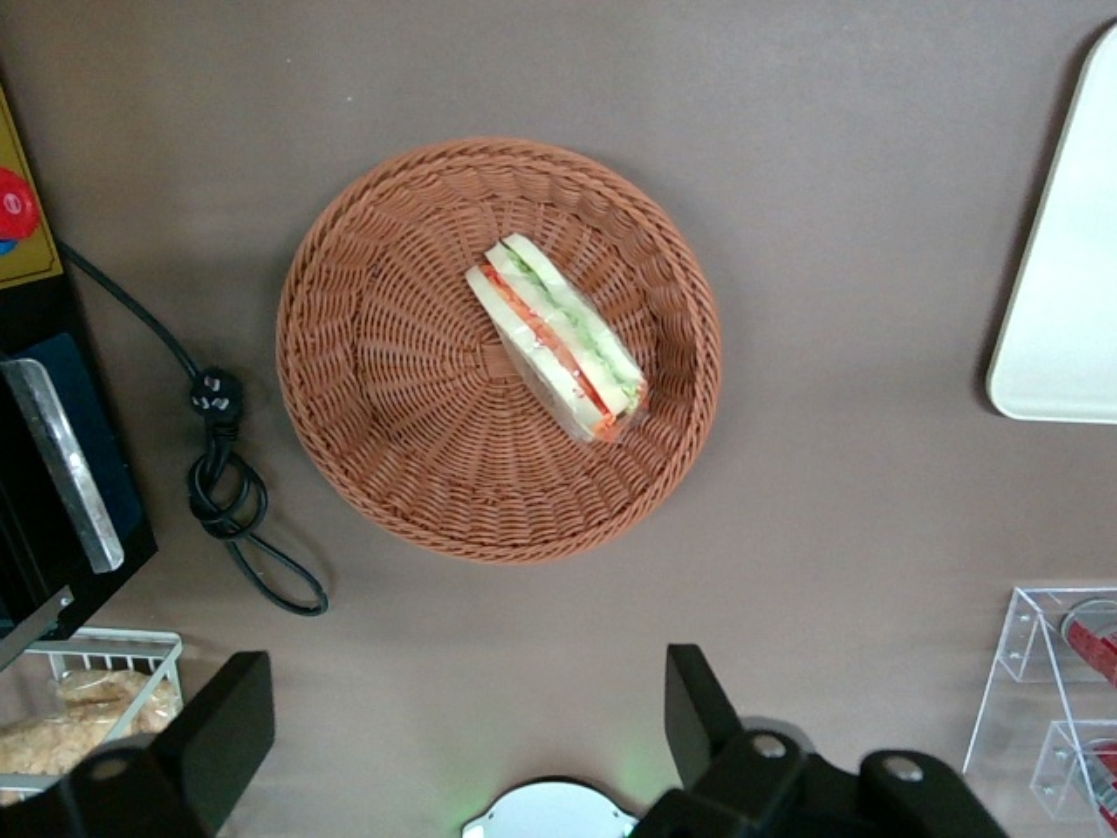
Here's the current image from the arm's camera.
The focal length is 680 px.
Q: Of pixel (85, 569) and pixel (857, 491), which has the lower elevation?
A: Pixel (857, 491).
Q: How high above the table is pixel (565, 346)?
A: 3.1 in.
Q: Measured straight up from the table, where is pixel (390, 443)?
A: 0.9 in.
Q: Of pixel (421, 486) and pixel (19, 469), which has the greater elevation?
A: Pixel (19, 469).
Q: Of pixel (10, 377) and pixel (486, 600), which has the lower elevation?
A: Pixel (486, 600).
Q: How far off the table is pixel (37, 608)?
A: 5.2 in.
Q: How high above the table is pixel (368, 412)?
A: 0.8 in.
